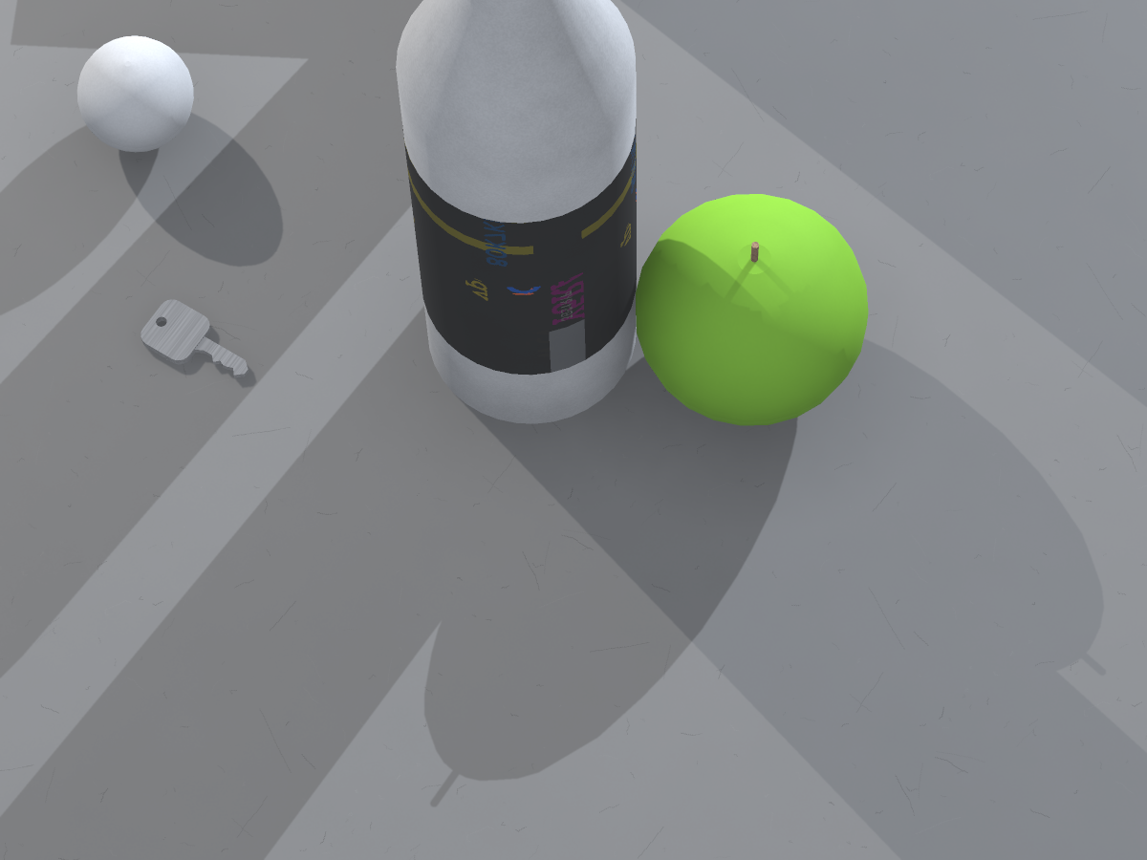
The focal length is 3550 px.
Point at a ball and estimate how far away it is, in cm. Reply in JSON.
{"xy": [135, 94], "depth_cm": 129.0}
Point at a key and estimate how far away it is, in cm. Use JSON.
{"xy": [186, 337], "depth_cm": 128.8}
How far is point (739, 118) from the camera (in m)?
1.328
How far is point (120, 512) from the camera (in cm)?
126.2
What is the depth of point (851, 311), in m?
1.227
